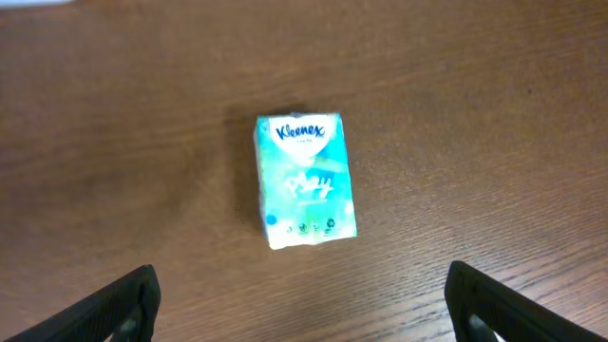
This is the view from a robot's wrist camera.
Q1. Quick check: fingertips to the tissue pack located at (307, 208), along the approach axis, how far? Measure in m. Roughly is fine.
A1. 0.08 meters.

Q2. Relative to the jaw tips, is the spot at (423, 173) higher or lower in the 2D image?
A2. Higher.

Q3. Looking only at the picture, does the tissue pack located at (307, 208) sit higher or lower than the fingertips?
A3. Higher.

